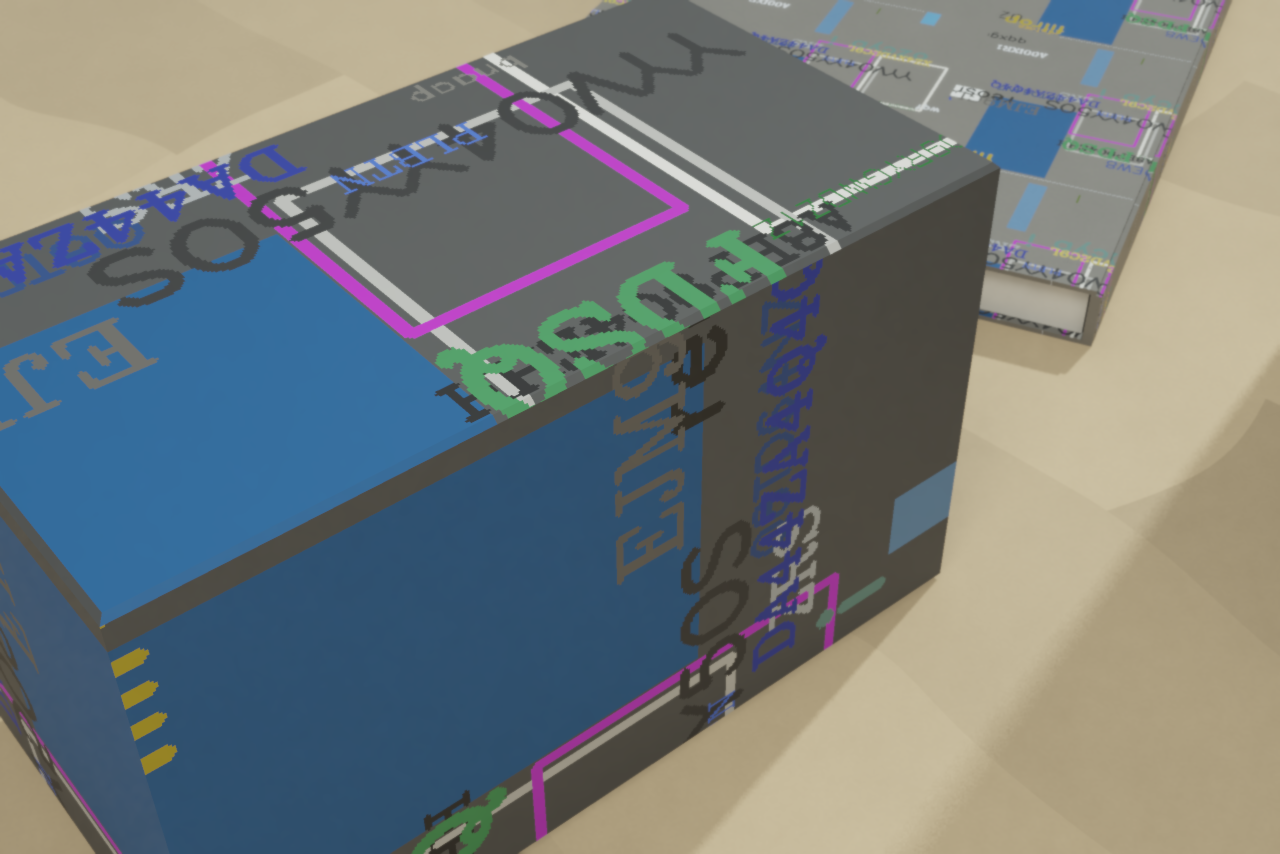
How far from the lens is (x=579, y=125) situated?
0.760 feet

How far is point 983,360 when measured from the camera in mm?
316

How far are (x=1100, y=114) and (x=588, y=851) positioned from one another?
205 mm

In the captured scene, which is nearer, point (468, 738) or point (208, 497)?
point (208, 497)

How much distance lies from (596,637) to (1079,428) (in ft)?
0.39

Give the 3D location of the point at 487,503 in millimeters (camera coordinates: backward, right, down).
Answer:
(-191, -17, 9)

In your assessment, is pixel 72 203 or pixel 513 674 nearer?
pixel 513 674

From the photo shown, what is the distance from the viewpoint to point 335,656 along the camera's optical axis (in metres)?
0.19

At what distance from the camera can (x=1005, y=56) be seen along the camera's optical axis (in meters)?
0.38

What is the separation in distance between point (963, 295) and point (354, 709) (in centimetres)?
10.0

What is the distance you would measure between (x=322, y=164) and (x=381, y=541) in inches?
2.54

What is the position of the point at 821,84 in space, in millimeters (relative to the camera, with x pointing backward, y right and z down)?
(-240, 25, -48)

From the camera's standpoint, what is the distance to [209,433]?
18.3 centimetres

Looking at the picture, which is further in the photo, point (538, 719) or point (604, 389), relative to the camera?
point (538, 719)

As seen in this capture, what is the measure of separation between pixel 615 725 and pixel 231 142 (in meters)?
0.20

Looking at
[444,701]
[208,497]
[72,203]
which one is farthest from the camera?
[72,203]

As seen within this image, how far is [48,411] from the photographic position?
186 mm

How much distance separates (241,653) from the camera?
0.18 meters

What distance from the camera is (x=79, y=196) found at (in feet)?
1.19

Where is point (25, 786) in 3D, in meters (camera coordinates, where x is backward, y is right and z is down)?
(-0.243, -0.087, 0.051)

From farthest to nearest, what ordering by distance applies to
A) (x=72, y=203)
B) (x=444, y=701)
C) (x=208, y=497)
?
(x=72, y=203), (x=444, y=701), (x=208, y=497)

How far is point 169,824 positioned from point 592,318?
73 millimetres

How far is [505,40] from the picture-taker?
41.3 centimetres
